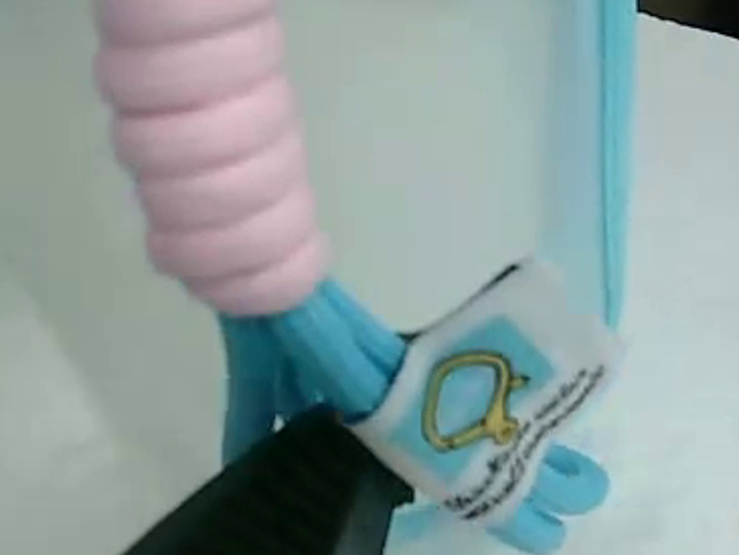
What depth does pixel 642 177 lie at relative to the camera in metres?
0.364

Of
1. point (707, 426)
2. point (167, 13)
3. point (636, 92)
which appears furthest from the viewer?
point (636, 92)

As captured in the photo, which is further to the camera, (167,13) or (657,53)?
(657,53)

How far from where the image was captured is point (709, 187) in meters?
0.354

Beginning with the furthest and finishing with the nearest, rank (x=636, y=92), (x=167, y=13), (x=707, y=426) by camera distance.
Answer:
(x=636, y=92)
(x=707, y=426)
(x=167, y=13)

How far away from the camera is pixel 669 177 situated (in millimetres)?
362

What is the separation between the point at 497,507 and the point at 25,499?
7.74 inches

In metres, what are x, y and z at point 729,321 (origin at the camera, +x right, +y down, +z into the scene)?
(0.122, 0.015, 0.297)

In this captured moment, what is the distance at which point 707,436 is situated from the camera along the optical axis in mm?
263

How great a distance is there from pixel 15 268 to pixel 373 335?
0.288 meters

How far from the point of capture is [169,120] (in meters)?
0.086

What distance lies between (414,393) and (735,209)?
27.0 cm

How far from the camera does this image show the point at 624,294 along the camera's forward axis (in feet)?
1.023

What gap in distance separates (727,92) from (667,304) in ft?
0.500

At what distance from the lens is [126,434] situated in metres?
0.297

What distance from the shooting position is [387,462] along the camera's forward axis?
116 millimetres

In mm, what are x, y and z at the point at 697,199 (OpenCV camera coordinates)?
(130, -31, 349)

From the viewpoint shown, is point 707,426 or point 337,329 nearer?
point 337,329

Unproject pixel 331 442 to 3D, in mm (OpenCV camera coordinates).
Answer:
(-4, 20, 112)

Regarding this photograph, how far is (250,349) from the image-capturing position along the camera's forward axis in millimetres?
111

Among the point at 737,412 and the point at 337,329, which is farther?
the point at 737,412

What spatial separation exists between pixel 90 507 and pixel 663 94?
296 millimetres

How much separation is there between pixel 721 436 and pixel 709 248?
89 millimetres
